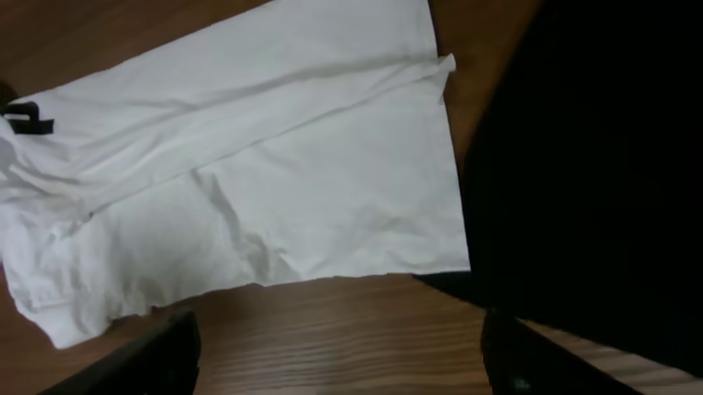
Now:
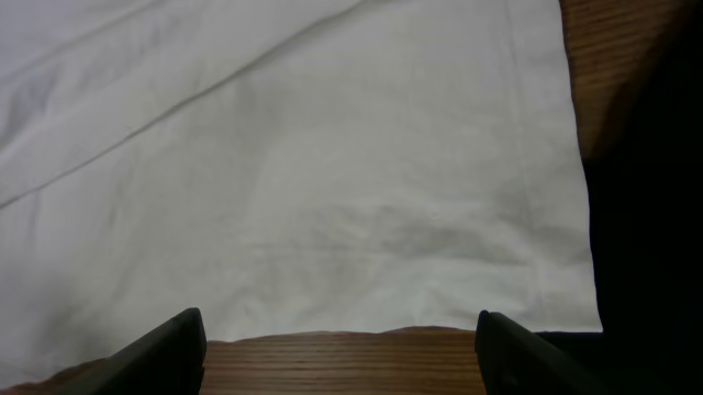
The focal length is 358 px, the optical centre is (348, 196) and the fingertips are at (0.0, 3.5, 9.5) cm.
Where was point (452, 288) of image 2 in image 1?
[399, 249]
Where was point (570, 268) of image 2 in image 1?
[455, 238]
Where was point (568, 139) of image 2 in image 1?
[452, 173]
